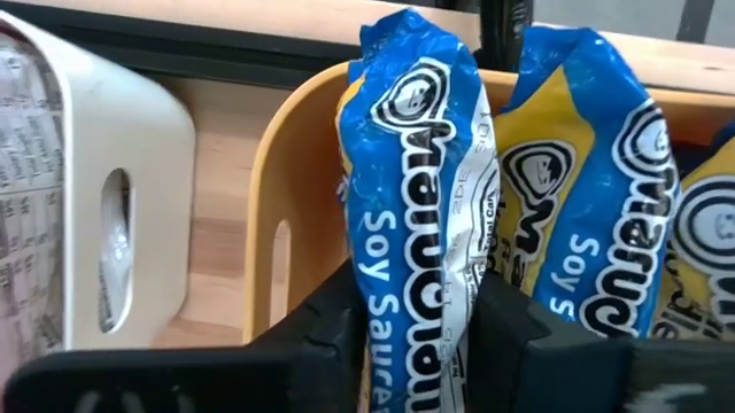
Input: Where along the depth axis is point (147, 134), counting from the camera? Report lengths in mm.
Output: 144mm.
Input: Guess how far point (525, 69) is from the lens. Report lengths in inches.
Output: 3.2in.
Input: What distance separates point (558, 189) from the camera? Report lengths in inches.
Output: 3.2in.
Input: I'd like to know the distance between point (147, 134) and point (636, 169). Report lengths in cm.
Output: 15.8cm.
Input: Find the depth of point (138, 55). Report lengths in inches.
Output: 6.4in.
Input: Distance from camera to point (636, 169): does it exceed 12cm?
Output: No.
